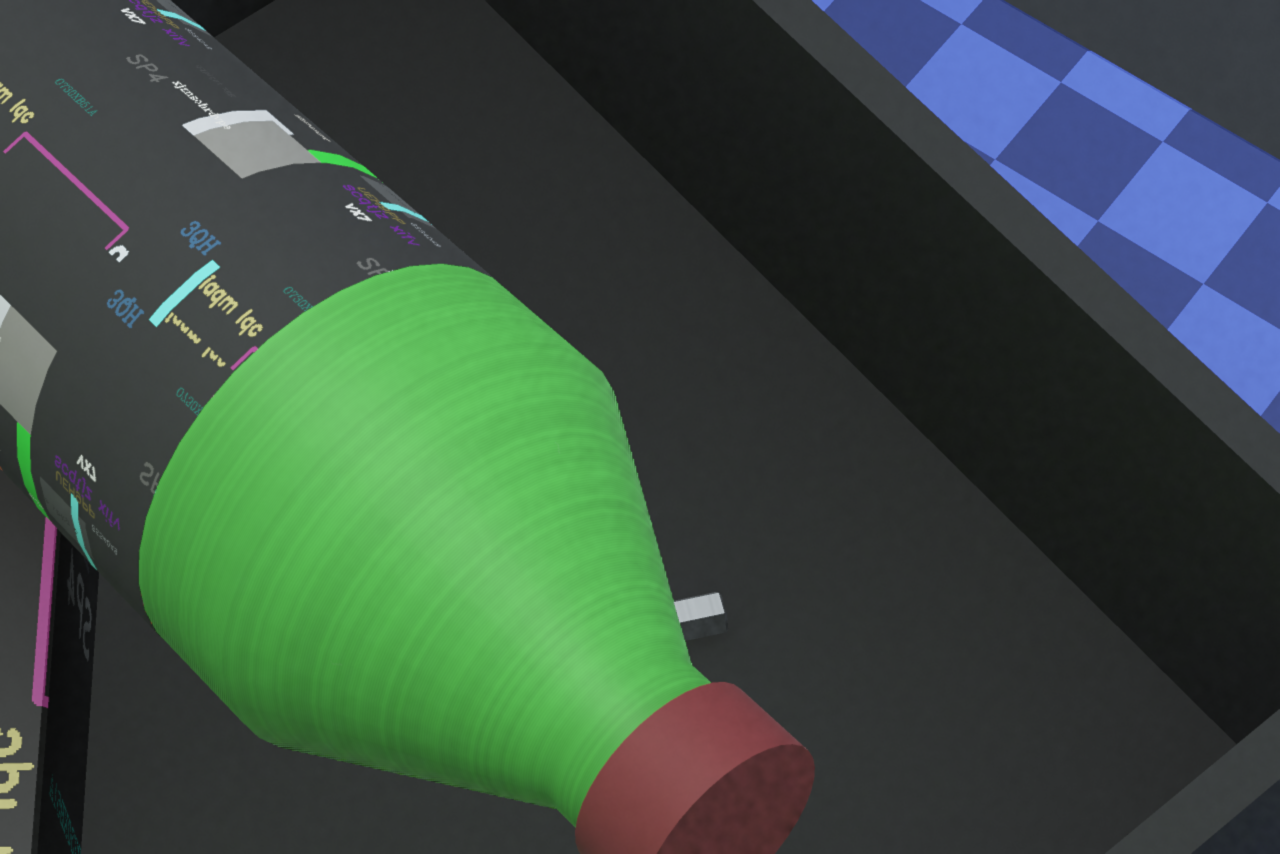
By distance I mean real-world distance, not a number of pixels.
Estimate the distance that separates the spot at pixel (966, 316) and the spot at pixel (489, 250).

101 mm

what's the real distance the spot at pixel (924, 86) to the spot at pixel (184, 631)

229 mm

does the camera sit more than 200 mm from the spot at pixel (74, 475)

yes

Compute the depth of the spot at pixel (489, 250) in camera coordinates.

546 mm

I need the actual distance from the spot at pixel (177, 162) to the spot at pixel (74, 475), not the on-screen one.

46 mm

From this vantage point, how far off is the spot at pixel (966, 316)?

488 mm

